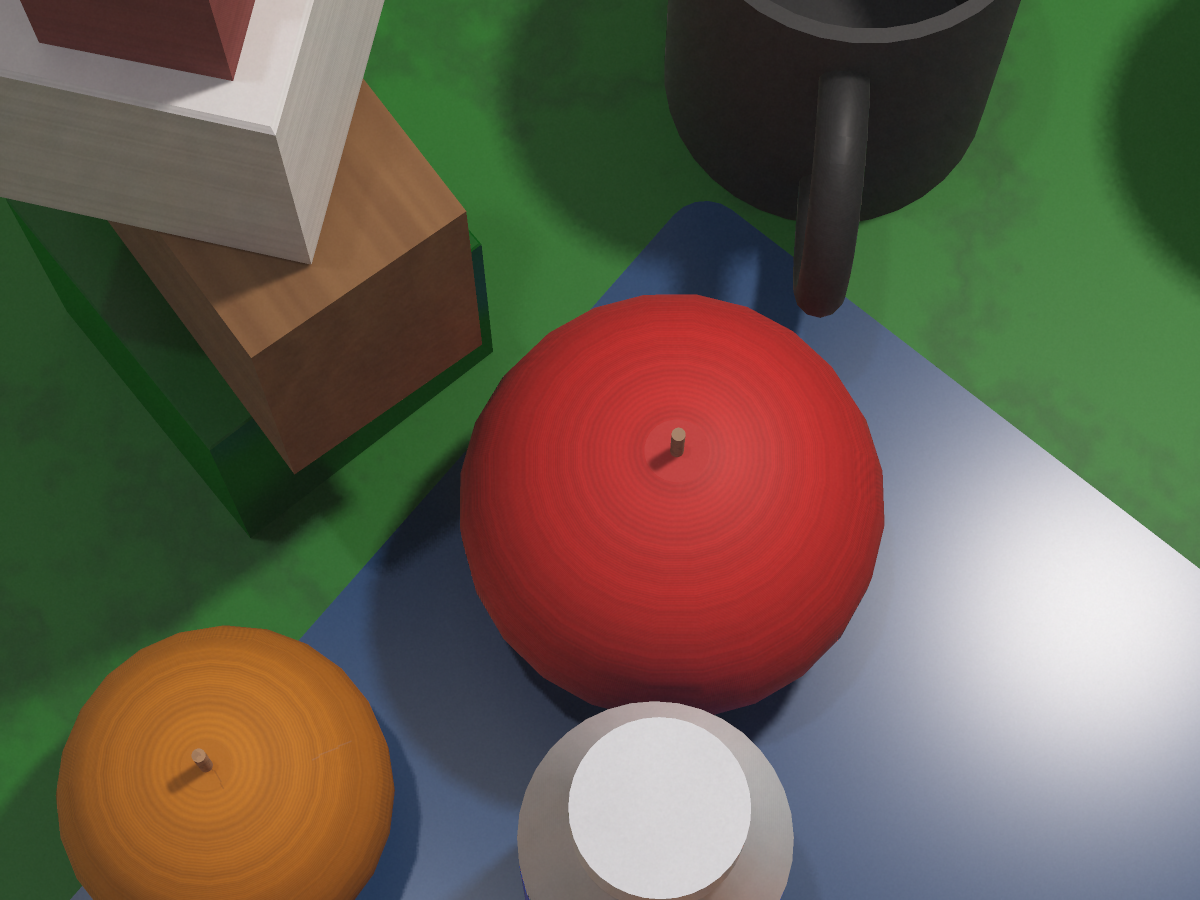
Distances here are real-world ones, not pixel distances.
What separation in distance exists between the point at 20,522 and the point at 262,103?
0.662ft

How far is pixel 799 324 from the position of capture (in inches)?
23.28

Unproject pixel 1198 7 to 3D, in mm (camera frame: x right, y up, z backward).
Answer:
(132, 98, -613)

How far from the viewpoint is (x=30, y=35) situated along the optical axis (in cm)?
40.5

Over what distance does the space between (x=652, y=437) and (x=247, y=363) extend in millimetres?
82

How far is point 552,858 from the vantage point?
47.4 centimetres

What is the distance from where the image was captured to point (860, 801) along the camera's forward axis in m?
0.562

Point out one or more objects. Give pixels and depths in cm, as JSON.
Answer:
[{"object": "bottle", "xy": [655, 812], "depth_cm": 45.4}]

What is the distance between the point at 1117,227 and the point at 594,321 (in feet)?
0.446

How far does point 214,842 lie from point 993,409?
0.192 metres

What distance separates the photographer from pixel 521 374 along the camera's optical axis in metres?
0.526

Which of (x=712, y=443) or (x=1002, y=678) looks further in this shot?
(x=1002, y=678)

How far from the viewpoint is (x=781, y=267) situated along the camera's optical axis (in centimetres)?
59.5

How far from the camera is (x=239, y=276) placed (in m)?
0.453

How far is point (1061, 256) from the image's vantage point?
0.596m

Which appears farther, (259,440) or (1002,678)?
(1002,678)

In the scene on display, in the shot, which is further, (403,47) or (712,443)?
(403,47)

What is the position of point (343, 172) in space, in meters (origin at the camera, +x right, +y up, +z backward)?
(-0.042, 0.046, -0.458)
